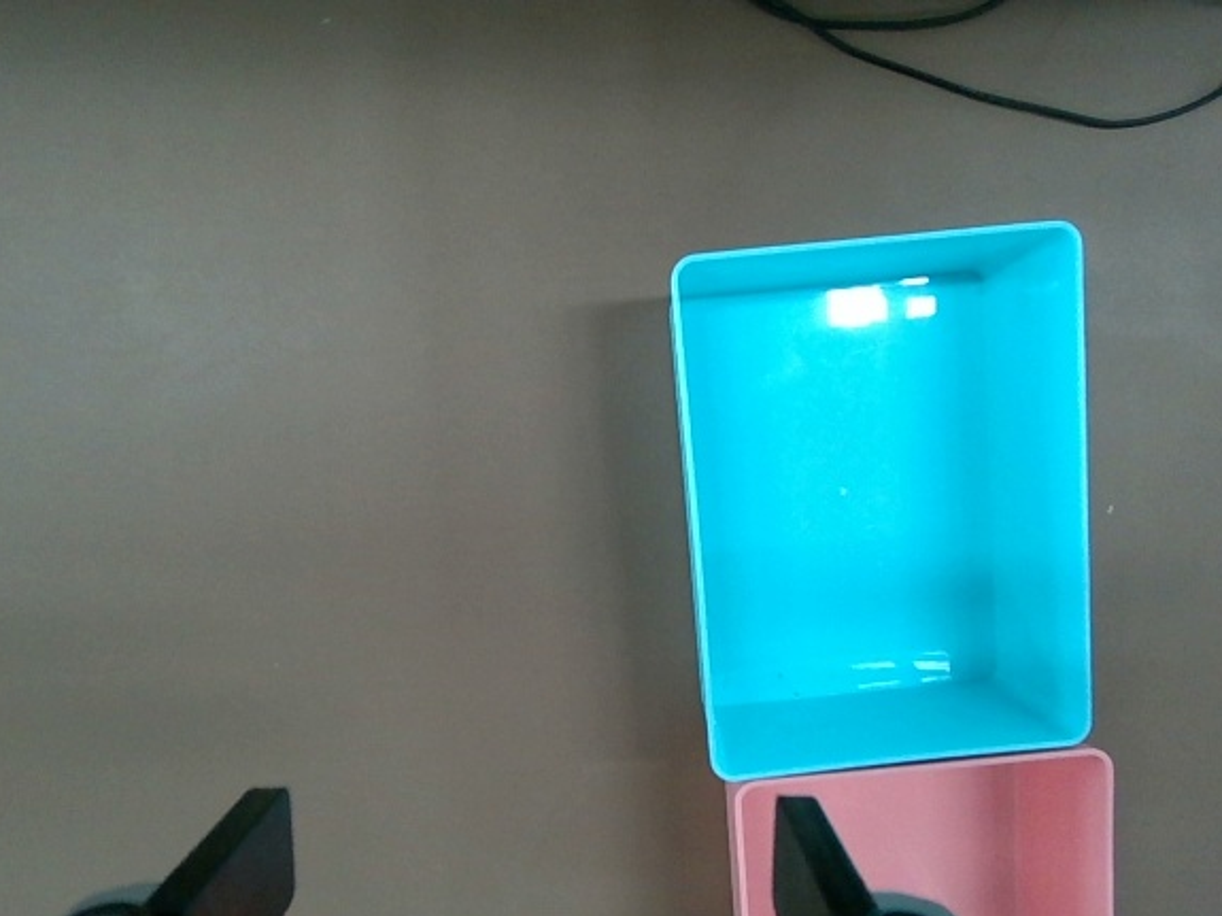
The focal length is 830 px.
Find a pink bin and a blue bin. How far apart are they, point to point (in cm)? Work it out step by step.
Pink bin: pixel (1002, 840), depth ≈ 61.9 cm
Blue bin: pixel (883, 387), depth ≈ 58.9 cm
Offset in the image plane ≈ 35.4 cm
Depth offset = 61.9 - 58.9 = 3.0 cm
Total distance = sqrt(offset in the image plane^2 + depth offset^2) = sqrt(35.4^2 + 3.0^2) = 35.5 cm
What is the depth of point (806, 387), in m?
0.588
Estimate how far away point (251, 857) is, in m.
0.132
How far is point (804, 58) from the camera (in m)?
0.566
